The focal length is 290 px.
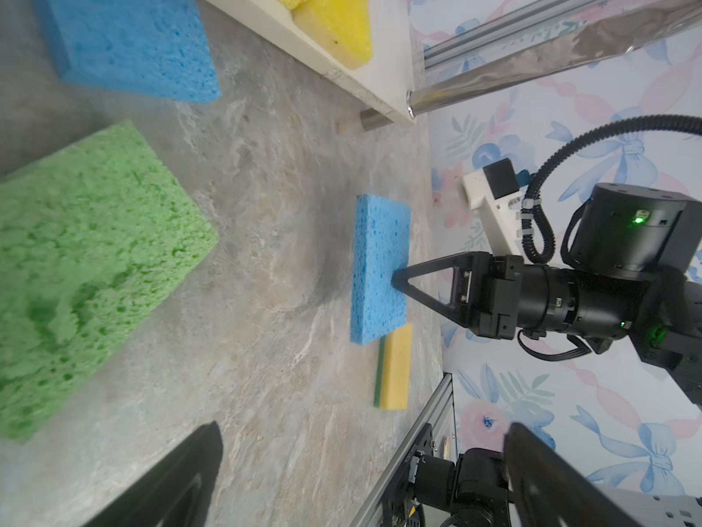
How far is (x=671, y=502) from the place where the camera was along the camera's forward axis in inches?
12.25

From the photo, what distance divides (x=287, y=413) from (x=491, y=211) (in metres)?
0.24

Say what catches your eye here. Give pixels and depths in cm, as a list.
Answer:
- green sponge [62, 273]: 12.4 cm

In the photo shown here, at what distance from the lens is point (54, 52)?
0.451ft

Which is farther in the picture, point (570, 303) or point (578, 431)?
point (578, 431)

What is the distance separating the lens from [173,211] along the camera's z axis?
164 millimetres

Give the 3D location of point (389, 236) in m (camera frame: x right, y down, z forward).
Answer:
(0.036, -0.022, 0.273)

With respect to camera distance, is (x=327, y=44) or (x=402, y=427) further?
(x=402, y=427)

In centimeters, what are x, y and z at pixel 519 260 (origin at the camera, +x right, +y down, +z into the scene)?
(13.6, -0.2, 23.2)

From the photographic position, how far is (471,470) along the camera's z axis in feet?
1.32

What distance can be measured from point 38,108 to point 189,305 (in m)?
0.11

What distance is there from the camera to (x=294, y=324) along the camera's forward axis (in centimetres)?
26.4

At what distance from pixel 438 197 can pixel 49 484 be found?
74.2cm

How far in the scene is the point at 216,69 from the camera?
0.21 meters

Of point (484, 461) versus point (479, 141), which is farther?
point (479, 141)

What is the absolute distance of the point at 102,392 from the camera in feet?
0.48

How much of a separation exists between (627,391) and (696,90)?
0.52 m

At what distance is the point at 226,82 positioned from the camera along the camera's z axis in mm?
220
